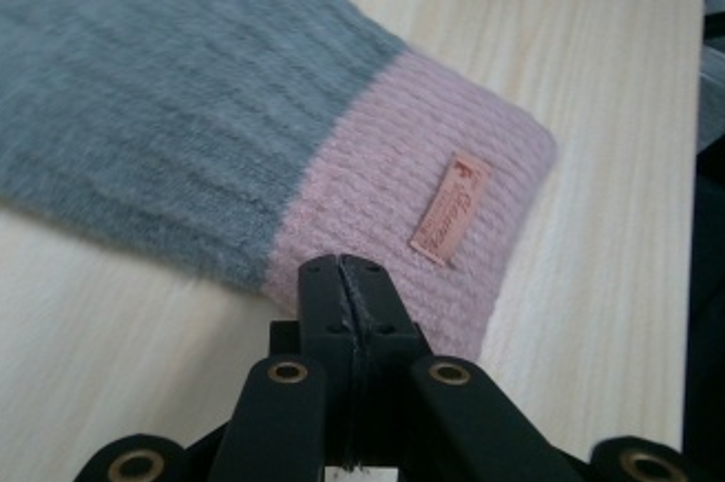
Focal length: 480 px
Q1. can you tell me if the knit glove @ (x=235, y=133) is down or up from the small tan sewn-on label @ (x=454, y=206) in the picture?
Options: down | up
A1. up

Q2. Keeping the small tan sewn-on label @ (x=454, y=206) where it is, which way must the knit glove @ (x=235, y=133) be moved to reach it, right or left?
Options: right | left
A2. right

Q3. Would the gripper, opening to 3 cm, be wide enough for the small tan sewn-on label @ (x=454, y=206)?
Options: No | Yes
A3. Yes

